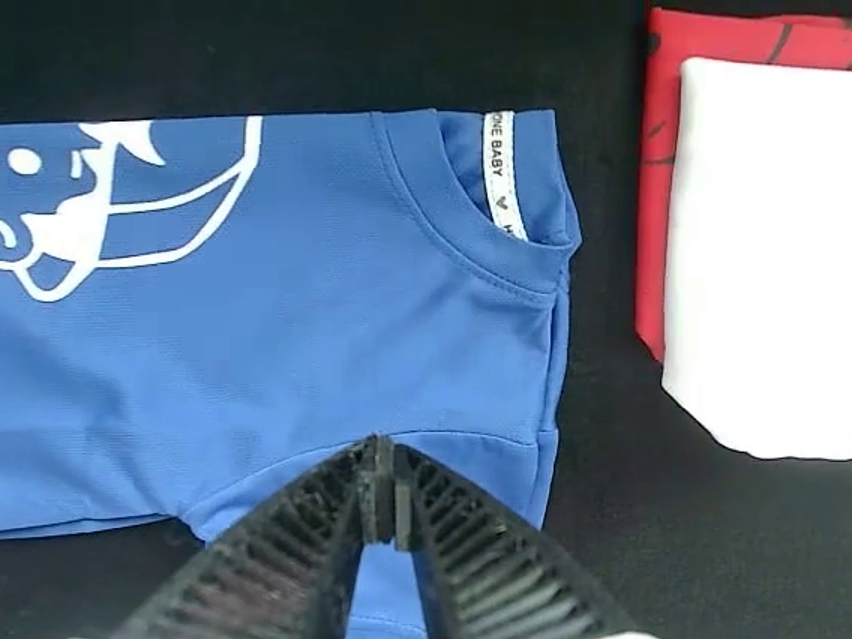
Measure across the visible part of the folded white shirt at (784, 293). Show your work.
Physical span ≈ 14.5 cm
Endpoints: (780, 456), (791, 68)
Span in pixels = √((791 - 780)² + (456 - 68)²) = 388 px
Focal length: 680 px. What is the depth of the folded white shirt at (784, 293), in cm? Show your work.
Distance from the camera = focal length × physical span / span in pixels = 680 × 14.5 / 388 = 25.4 cm
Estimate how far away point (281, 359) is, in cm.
25.7
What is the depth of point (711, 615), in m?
0.292
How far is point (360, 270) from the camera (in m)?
0.265
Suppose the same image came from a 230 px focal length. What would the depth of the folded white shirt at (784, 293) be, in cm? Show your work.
Distance from the camera = focal length × physical span / span in pixels = 230 × 14.5 / 388 = 8.6 cm
